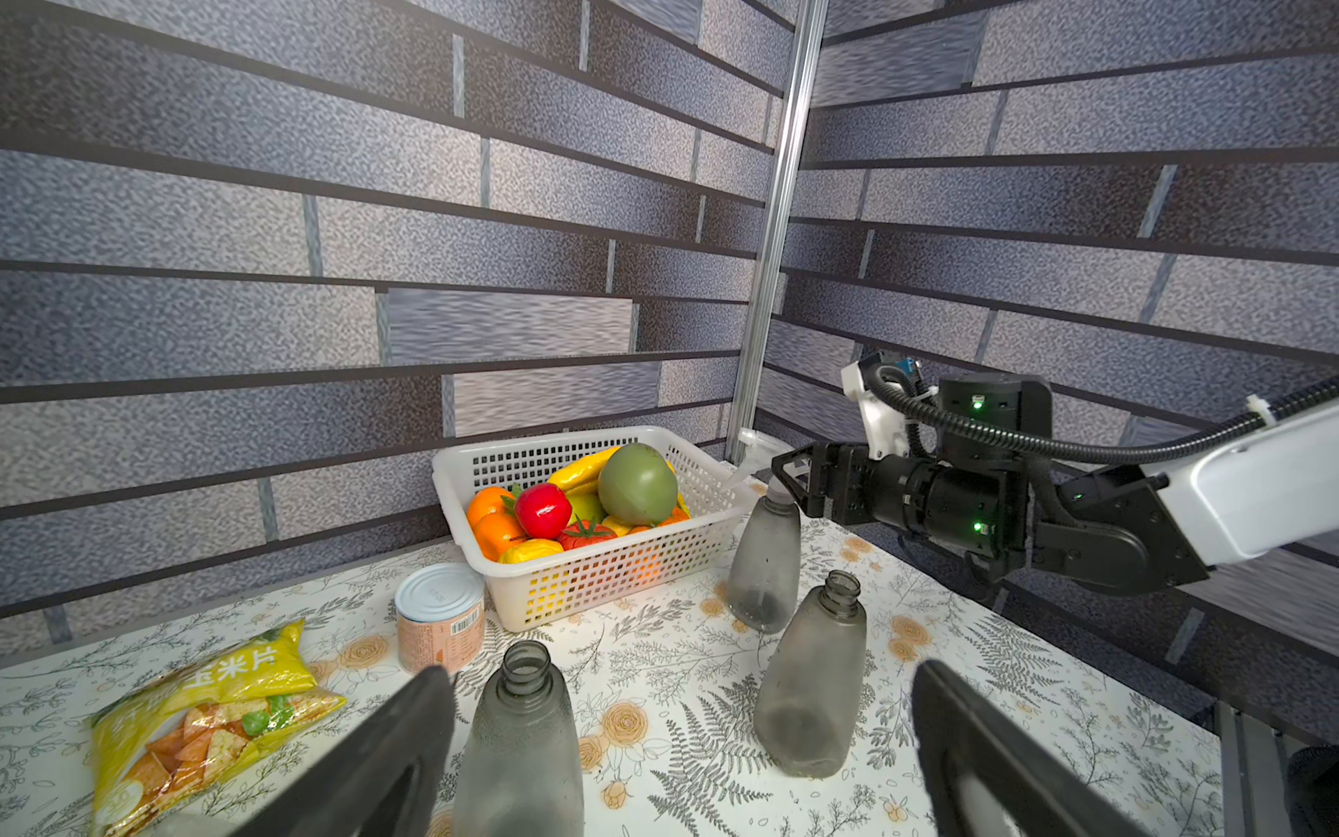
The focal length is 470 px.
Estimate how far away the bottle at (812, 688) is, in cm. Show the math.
True size: about 16.4 cm
Edge pixels: (789, 774), (844, 572)
Apparent size = sqrt((844 - 789)^2 + (774 - 572)^2) = 209 px
Depth = focal length * true size / apparent size = 470 * 16.4 / 209 = 36.9 cm
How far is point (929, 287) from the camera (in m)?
0.708
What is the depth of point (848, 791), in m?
0.381
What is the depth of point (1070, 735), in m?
0.456
